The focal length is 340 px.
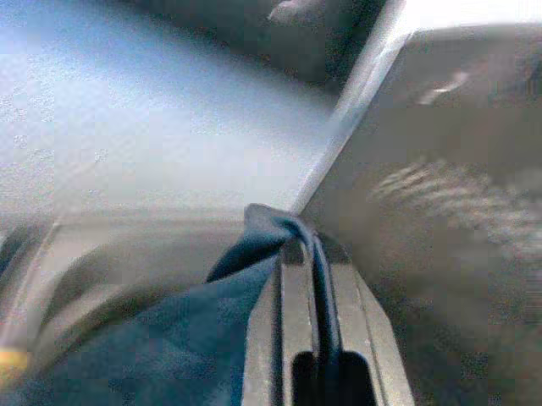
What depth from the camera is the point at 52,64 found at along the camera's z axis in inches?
13.82

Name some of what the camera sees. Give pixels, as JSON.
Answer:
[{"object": "dark blue cloth garment", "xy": [253, 254]}]

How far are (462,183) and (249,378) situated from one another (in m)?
0.304

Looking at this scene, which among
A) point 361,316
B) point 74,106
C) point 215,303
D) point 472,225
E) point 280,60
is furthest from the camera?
point 280,60

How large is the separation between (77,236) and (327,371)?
275 millimetres

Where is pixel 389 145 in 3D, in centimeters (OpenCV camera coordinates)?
(12.5, -5.7, 36.3)

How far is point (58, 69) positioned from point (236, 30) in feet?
0.682

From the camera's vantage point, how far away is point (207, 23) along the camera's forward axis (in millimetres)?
410

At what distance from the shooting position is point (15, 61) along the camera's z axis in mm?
335

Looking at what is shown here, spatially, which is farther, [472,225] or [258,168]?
[258,168]

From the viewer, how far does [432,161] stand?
0.329 metres

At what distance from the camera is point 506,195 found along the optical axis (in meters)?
0.280

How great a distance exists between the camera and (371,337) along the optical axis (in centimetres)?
6.9

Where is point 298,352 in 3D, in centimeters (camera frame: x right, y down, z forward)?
(0.5, 3.0, 6.6)

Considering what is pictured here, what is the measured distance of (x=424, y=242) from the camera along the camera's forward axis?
32.4 centimetres

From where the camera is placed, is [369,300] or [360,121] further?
[360,121]

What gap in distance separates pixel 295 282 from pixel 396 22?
1.789 ft

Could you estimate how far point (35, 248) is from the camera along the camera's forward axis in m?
0.258
